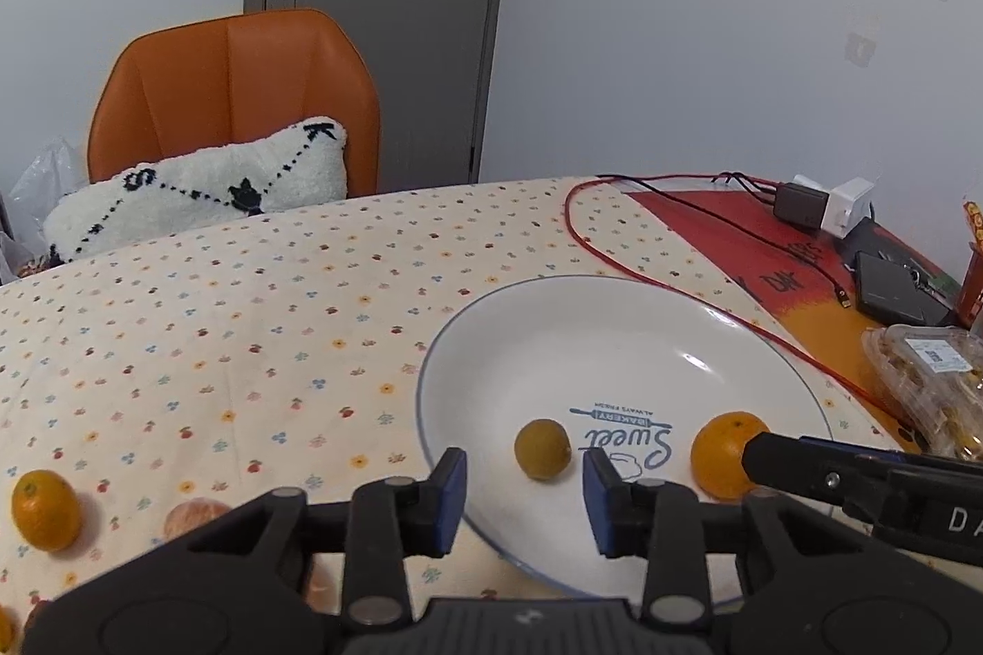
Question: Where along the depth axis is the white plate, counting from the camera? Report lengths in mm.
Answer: The depth is 305 mm.

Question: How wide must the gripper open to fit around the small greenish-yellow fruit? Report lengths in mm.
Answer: About 26 mm.

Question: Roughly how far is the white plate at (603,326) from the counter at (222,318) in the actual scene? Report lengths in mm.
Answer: About 244 mm, straight-line.

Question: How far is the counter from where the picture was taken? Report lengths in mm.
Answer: About 293 mm.

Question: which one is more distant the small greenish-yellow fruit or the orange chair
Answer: Probably the orange chair.

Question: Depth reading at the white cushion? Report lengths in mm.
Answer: The depth is 586 mm.

